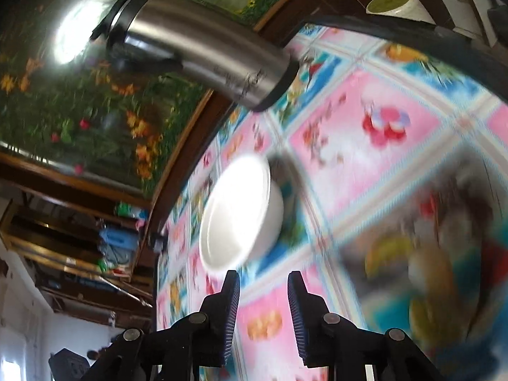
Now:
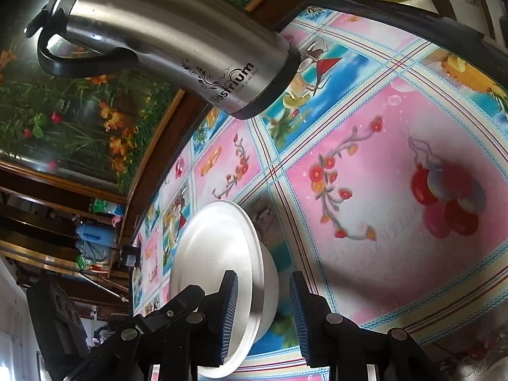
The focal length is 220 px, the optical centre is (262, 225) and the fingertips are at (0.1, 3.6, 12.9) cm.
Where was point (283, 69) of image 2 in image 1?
[286, 74]
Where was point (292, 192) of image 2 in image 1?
[292, 150]
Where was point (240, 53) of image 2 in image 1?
[254, 62]
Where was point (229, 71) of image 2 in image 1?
[248, 76]
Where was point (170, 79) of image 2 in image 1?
[204, 83]
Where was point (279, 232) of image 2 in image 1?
[284, 176]
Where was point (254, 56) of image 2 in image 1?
[263, 65]
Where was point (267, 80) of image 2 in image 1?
[274, 82]
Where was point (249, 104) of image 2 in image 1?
[263, 100]
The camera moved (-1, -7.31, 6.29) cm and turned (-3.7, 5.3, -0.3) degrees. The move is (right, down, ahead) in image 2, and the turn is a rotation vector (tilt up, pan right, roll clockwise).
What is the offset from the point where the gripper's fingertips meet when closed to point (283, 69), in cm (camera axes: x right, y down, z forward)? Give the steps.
Same point in image 1: (286, 74)
Lens distortion: too large to triangulate
Depth ≈ 18.9 cm
Right of the camera ≈ 2.3 cm
Down from the camera ≈ -16.4 cm
Offset = (right, down, depth) − fingertips = (2.3, -16.4, 18.9) − (0.1, 3.6, 12.9) = (2.2, -20.0, 6.0) cm
Between the fingers? no
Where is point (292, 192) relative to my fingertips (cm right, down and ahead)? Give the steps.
Same point in image 1: (292, 150)
Lens distortion: too large to triangulate
Depth ≈ 16.5 cm
Right of the camera = (x − centre x) × depth ÷ focal length = (292 − 262) × 16.5 ÷ 220 = 2.2 cm
Down from the camera = (y − centre y) × depth ÷ focal length = (192 − 225) × 16.5 ÷ 220 = -2.5 cm
Offset = (right, down, depth) − fingertips = (2.2, -2.5, 16.5) − (0.1, 3.6, 12.9) = (2.1, -6.1, 3.6) cm
Between the fingers? no
